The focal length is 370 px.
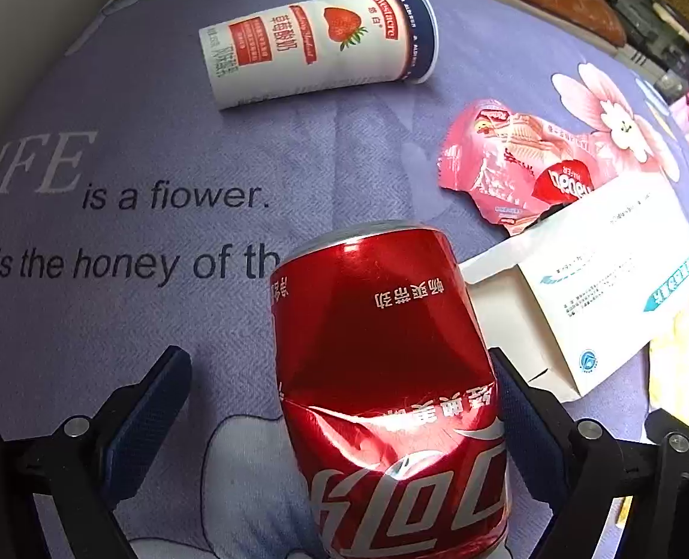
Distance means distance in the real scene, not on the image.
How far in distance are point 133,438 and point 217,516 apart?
0.184ft

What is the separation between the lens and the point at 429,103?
0.614 ft

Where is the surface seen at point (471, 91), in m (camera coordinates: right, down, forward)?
(0.081, -0.116, 0.199)

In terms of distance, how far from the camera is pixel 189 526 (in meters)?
0.10

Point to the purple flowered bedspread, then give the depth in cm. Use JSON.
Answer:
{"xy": [72, 343], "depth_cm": 11.4}

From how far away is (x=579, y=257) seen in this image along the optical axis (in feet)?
0.42

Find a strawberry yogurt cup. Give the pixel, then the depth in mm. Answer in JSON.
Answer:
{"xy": [318, 43], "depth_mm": 138}

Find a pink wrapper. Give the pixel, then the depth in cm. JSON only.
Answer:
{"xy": [510, 163], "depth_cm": 14.9}

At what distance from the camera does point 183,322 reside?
0.13 m

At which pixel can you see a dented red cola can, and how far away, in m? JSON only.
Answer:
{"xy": [390, 402], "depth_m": 0.084}

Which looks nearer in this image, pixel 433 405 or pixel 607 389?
pixel 433 405

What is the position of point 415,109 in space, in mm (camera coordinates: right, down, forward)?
(39, -92, 183)

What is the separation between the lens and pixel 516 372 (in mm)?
96

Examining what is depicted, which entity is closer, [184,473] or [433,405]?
[433,405]

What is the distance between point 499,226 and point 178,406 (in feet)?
0.51

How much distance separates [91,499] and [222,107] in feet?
0.54

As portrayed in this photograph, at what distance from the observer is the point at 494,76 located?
8.32 inches

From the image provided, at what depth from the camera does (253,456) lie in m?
0.12

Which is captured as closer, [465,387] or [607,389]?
[465,387]

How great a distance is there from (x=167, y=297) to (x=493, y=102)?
7.03 inches

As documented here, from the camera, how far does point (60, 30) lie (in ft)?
0.53
